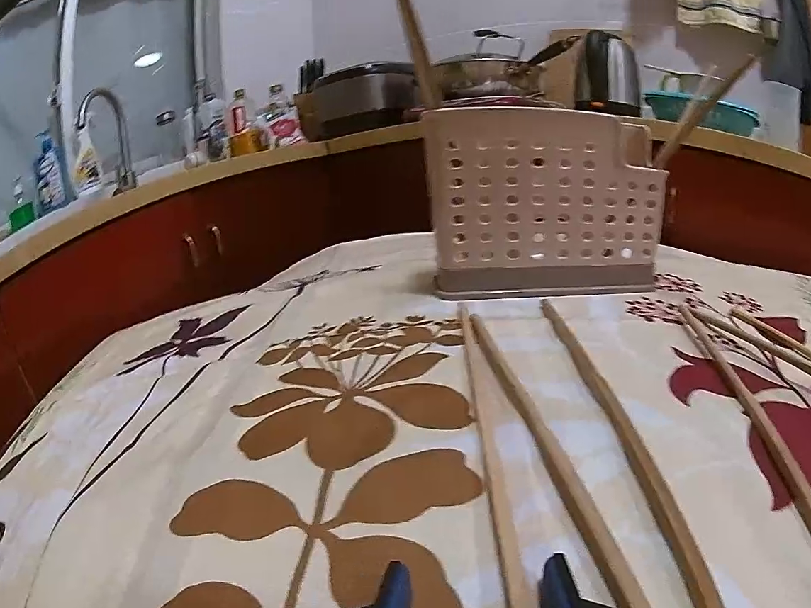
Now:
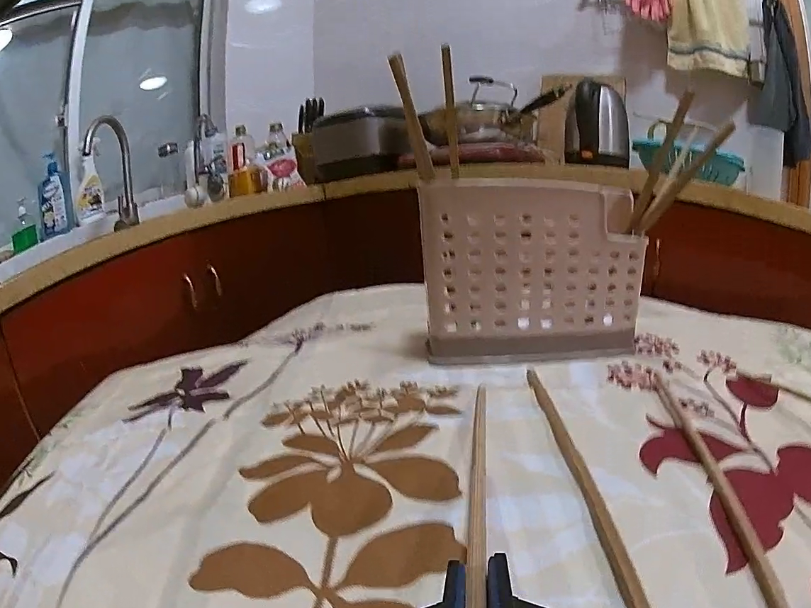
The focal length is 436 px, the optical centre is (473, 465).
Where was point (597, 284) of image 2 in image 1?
[615, 215]
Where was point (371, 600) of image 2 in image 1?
[369, 536]
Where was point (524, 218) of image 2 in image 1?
[536, 145]
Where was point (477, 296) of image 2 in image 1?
[488, 226]
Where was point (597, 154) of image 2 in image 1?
[608, 104]
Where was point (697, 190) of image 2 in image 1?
[712, 138]
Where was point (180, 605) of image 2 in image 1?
[159, 553]
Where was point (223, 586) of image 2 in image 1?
[206, 529]
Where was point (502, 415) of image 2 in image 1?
[517, 345]
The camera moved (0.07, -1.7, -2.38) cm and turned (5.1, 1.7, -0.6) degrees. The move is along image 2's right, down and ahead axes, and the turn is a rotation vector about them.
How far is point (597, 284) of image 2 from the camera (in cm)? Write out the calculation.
Match in image 1: (615, 215)
Lens distortion: too large to triangulate
Estimated depth: about 32.2 cm
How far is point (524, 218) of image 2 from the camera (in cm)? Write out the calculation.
Match in image 1: (536, 145)
Lens distortion: too large to triangulate
Estimated depth: about 28.3 cm
